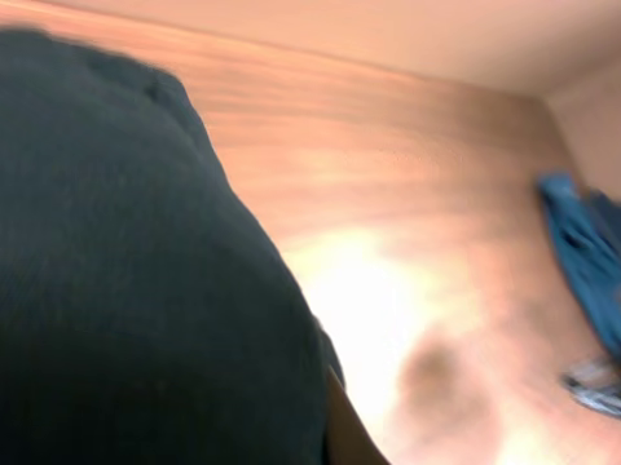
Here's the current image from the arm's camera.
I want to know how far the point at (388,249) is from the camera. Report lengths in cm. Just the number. 47
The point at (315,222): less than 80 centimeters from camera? Yes
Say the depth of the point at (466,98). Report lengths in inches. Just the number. 28
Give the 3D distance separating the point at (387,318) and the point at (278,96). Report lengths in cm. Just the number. 26
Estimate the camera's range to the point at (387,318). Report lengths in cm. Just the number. 43
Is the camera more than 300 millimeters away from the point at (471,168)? Yes
